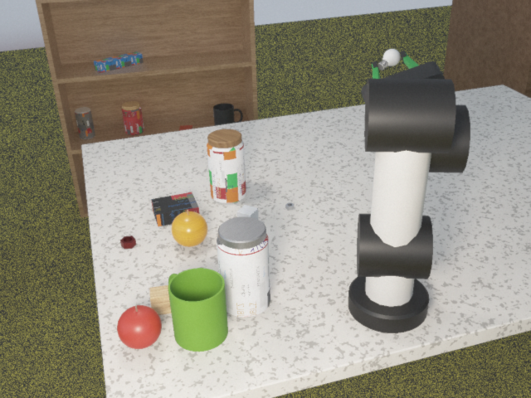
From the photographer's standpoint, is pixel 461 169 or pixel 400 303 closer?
pixel 461 169

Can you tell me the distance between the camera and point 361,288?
97.9cm

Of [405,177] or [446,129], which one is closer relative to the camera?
[446,129]

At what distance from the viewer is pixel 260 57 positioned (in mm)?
4573

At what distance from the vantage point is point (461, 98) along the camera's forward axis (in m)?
1.817

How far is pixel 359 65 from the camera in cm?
434.1

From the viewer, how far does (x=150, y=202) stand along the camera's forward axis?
1315 mm

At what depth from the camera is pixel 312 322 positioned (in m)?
0.962

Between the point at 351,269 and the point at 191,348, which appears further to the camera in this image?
the point at 351,269

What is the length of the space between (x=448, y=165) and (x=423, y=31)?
460.1 cm

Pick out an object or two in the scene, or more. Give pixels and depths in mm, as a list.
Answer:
- jar (245, 265): 920 mm
- mug (198, 317): 880 mm

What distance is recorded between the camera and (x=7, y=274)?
88.26 inches

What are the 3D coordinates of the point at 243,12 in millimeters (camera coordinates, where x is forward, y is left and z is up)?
(2451, 89, 757)

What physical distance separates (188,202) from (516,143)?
2.806 feet

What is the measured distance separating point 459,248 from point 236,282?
0.453 meters

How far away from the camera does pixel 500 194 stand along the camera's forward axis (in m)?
1.303

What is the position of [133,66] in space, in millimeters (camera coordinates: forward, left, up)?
(2396, 522, 525)

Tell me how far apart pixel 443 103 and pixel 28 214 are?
2261 millimetres
